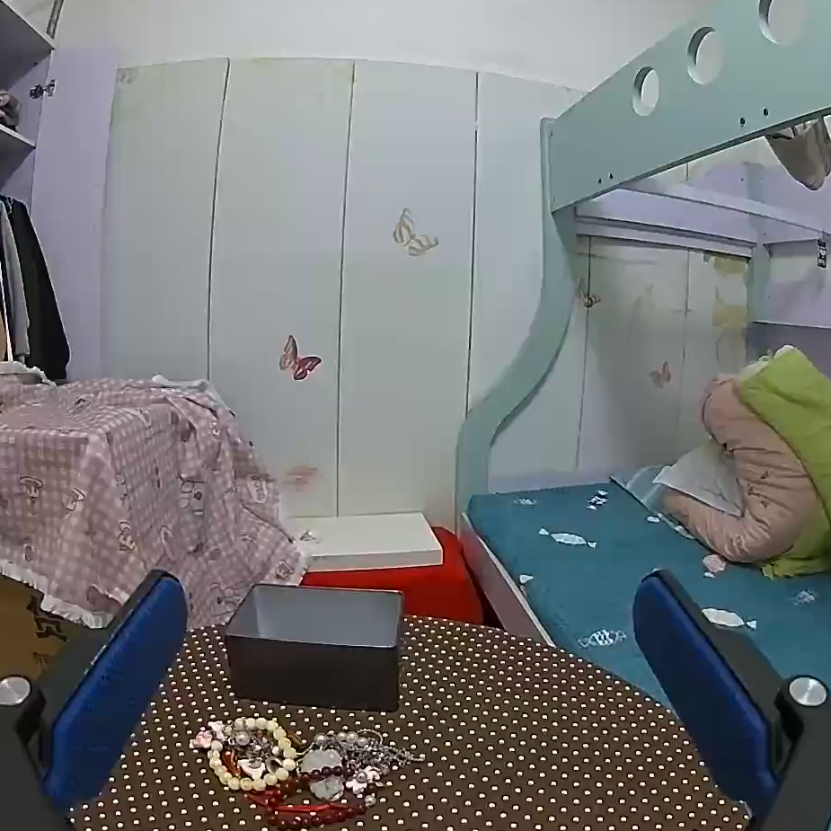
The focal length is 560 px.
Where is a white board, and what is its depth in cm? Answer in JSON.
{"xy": [412, 119], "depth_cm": 154.1}
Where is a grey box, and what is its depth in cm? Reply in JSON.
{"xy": [298, 646], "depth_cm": 40.1}
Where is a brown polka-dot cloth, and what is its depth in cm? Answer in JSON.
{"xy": [557, 828], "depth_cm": 27.9}
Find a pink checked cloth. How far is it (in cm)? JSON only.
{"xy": [103, 483], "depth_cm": 85.1}
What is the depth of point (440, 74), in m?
1.526
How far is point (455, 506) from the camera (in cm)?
178.6
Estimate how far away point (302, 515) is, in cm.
171.4
